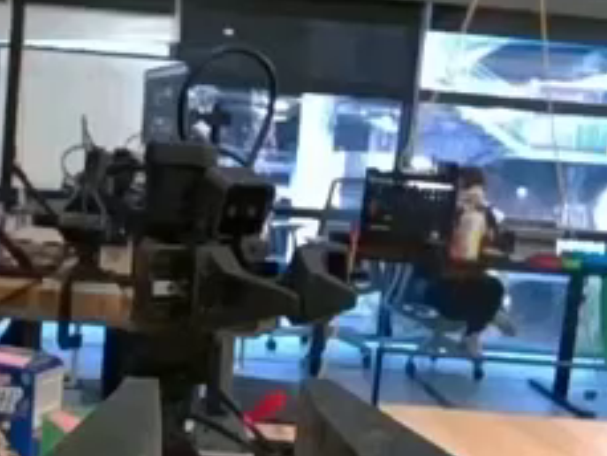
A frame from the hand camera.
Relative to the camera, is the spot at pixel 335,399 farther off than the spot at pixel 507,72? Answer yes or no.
no

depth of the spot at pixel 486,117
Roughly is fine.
4.9 m

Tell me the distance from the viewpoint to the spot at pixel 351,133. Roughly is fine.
4.7 m

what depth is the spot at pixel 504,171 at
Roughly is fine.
4.9 m

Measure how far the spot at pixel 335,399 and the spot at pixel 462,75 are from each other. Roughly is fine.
4.9 m

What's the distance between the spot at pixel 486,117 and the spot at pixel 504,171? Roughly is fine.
0.3 m

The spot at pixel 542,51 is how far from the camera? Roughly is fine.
4.9 m

